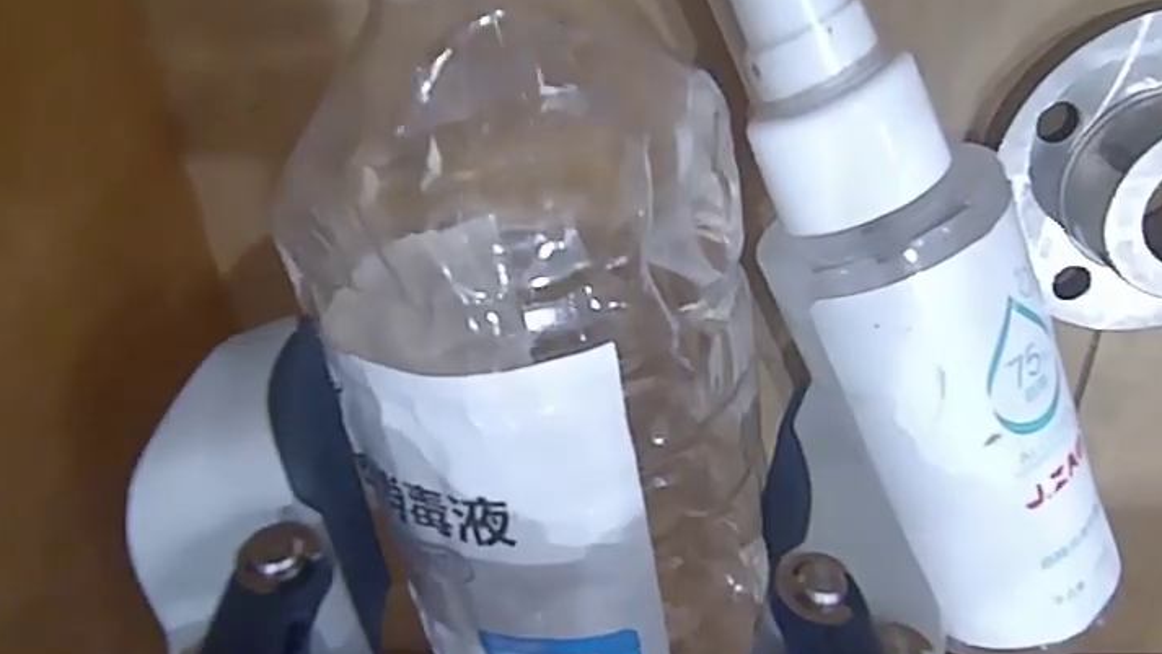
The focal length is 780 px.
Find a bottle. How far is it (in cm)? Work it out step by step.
Location: (893, 251)
Edge pixels: (783, 312), (1022, 237)
Span in pixels = √((1022 − 783)² + (312 − 237)²) = 250 px
Physical span ≈ 3.6 cm
Distance from the camera = focal length × physical span / span in pixels = 780 × 3.6 / 250 = 11.2 cm
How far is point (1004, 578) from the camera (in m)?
0.137
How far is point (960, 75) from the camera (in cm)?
12.5
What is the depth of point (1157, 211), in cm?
13.2
